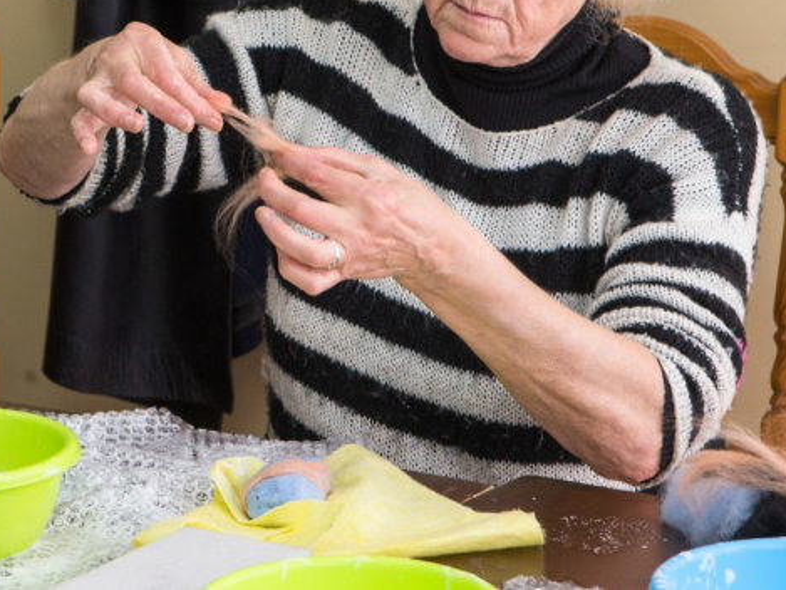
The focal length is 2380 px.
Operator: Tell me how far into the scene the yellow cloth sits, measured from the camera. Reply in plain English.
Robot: Looks like 4.6 feet.
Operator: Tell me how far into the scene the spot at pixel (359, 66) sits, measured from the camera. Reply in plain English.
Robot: Looks like 6.4 feet.
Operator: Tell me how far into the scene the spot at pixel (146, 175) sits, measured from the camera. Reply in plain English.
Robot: Looks like 6.5 feet.
